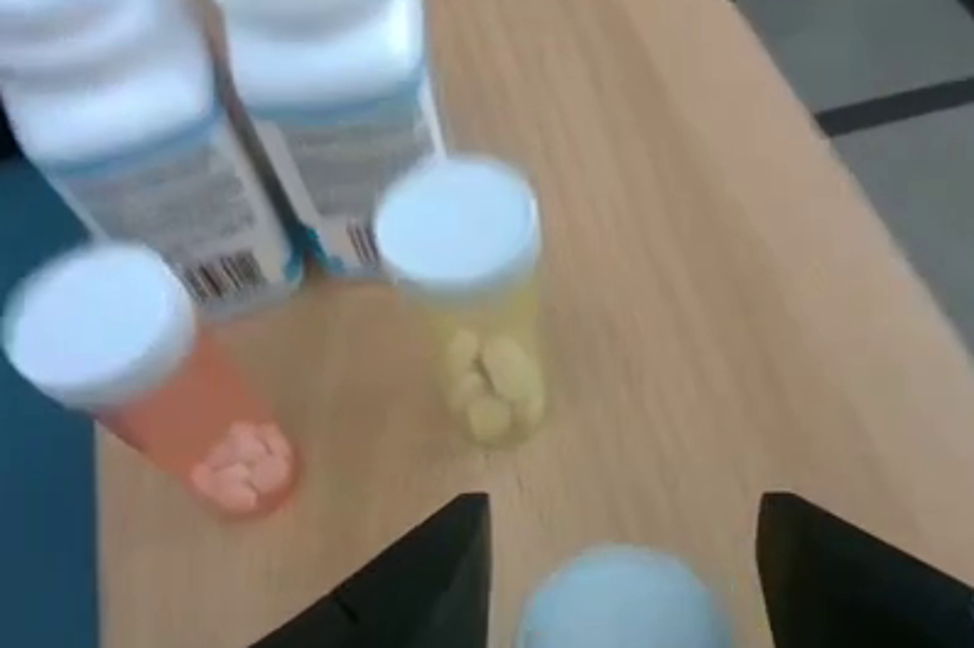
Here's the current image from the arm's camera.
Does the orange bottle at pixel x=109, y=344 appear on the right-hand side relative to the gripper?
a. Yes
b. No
b.
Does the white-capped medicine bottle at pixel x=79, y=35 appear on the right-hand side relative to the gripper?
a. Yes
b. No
b.
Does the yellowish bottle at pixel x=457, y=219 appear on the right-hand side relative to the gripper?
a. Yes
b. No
b.
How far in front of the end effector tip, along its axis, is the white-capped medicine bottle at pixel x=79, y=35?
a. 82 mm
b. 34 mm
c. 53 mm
c.
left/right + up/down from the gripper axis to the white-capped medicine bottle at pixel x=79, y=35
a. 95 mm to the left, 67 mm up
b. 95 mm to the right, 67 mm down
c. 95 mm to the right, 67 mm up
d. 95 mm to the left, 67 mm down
a.
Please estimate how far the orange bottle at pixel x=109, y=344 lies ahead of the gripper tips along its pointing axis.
18 mm
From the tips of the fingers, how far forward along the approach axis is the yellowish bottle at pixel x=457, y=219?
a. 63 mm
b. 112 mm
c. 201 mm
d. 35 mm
d.
